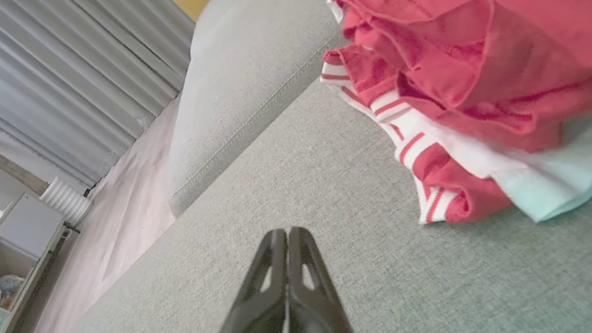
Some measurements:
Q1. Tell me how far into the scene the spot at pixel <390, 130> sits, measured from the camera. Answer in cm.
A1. About 23.7 cm

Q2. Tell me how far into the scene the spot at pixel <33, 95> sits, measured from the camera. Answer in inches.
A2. About 134.4 in

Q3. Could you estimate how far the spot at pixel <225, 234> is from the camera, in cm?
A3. About 29.8 cm

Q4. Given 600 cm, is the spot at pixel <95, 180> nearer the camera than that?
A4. Yes

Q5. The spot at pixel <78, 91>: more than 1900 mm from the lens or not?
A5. Yes

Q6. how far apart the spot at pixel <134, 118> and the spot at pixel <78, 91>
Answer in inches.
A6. About 20.1 in

